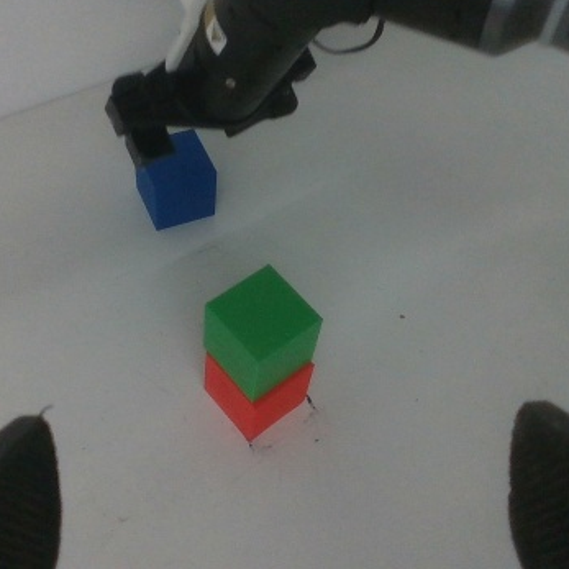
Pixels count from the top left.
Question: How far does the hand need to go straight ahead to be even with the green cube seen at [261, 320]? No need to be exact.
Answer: About 29cm.

